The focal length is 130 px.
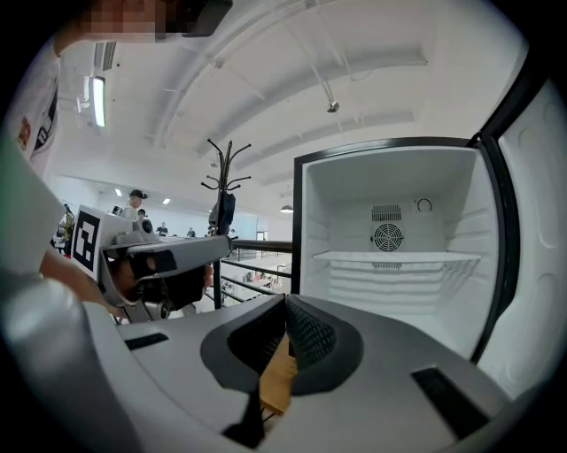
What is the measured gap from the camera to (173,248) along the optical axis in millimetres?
110

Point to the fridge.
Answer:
(337, 213)

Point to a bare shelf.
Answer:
(398, 258)

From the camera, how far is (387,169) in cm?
38.3

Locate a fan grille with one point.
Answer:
(386, 237)

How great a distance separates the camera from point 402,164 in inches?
13.38

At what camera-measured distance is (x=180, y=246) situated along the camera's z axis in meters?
0.116

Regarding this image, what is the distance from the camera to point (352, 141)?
4.315 meters
